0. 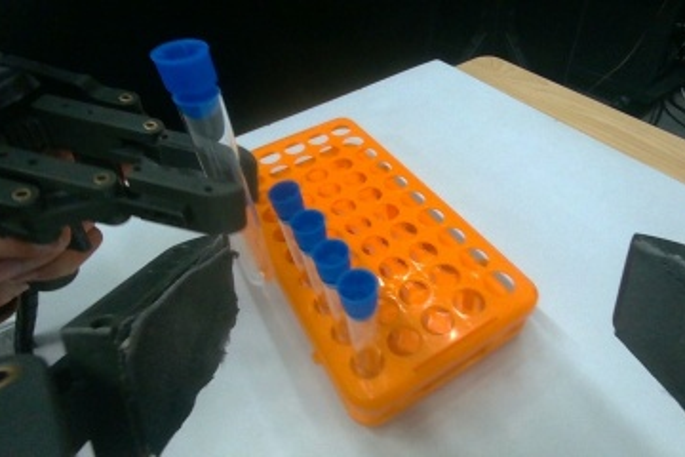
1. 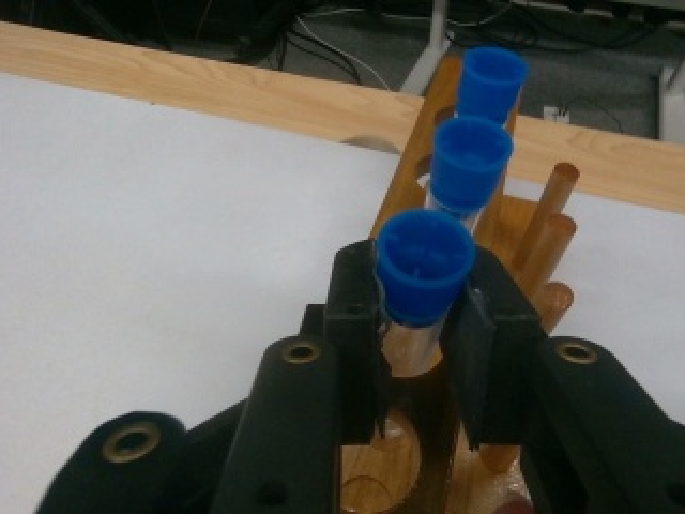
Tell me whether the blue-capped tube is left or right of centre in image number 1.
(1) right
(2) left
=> 1
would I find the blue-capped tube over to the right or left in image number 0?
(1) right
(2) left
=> 2
